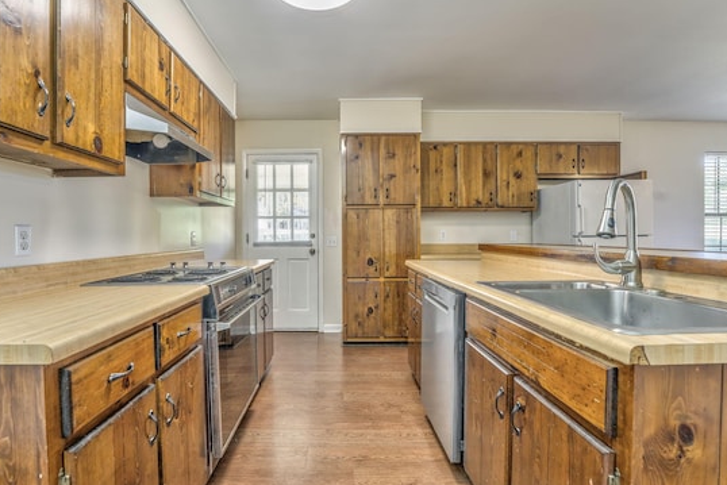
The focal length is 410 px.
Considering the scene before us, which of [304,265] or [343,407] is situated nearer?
[343,407]

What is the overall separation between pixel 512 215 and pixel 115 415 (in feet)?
14.4

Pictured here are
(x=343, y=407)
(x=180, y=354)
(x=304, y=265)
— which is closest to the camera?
(x=180, y=354)

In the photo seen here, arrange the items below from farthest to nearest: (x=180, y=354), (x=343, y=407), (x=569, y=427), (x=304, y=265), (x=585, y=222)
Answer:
(x=304, y=265), (x=585, y=222), (x=343, y=407), (x=180, y=354), (x=569, y=427)

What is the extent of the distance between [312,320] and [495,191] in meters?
2.46

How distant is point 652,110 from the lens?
14.9ft

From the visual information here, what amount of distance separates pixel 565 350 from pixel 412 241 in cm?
311

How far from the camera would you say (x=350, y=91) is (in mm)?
3837

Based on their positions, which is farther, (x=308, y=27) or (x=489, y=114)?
(x=489, y=114)

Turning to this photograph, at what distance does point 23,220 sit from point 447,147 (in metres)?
3.77

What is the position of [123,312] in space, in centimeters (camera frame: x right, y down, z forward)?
(-65, 19, 108)

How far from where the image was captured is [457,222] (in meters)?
4.62

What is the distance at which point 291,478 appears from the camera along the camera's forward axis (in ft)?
5.91

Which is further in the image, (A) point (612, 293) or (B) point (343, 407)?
(B) point (343, 407)

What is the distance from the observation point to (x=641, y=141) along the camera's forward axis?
4.97m

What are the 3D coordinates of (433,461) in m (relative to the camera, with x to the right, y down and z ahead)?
(0.34, 1.07, 1.96)

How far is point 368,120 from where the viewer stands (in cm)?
408

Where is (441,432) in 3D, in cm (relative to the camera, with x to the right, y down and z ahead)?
(38, 93, 198)

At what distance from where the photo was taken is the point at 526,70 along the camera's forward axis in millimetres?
3488

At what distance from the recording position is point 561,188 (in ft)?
13.5

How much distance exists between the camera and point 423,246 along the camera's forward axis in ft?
15.0

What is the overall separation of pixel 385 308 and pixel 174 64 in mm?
2763

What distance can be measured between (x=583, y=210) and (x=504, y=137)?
3.85 feet
